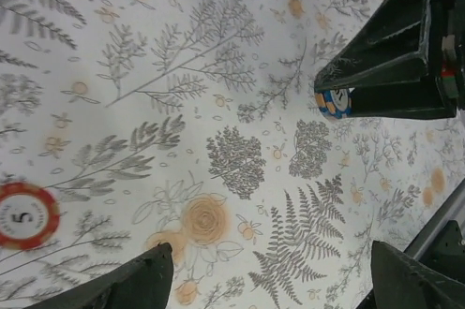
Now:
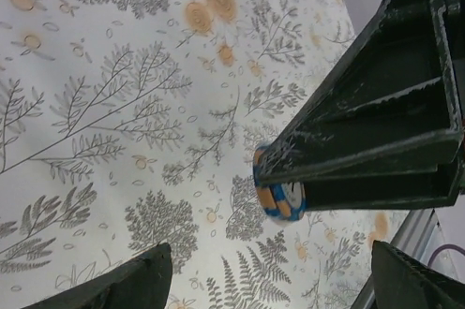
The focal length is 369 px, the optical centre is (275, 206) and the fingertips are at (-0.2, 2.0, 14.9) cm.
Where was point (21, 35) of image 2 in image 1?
out of view
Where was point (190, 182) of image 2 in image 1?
[260, 121]
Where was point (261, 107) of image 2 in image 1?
[325, 58]
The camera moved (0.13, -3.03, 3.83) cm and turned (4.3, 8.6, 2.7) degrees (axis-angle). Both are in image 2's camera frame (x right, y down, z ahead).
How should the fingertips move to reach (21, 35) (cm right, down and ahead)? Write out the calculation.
In image 1: out of view, so can't triangulate
Depth ≈ 21.8 cm
Right of the camera ≈ -15.3 cm
Down from the camera ≈ -10.3 cm
Offset = (right, down, depth) - fingertips = (-15.3, -10.3, 21.8) - (-0.2, 2.0, 14.9) = (-15.1, -12.3, 6.9) cm
Between the fingers? no
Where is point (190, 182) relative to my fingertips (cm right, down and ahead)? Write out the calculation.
In image 1: (260, 121)
Lens distortion: small
Corrected for the turn = (260, 121) rotated by (-4.3, -8.6, -2.7) degrees = (201, 151)
Shift in y = 151 - 182 = -31 px
Pixels from centre = 151 - 206 = -55 px
Depth = (focal length * move down - pixels from centre * move ahead) / shift = (369 * (-3.03) - (-55) * 3.83) / (-31) = (-1118.07 - (-210.65)) / (-31) = -907.42 / (-31) = 29.3 cm
Right of the camera = (x - centre x) * depth / focal length = (190 - 275) * 29.3 / 369 = -6.7 cm
Down from the camera = (y - centre y) * depth / focal length = (182 - 206) * 29.3 / 369 = -1.9 cm
Offset = (right, down, depth) - fingertips = (-6.7, -1.9, 29.3) - (-0.2, 2.0, 14.9) = (-6.5, -3.9, 14.4) cm
Between the fingers? no
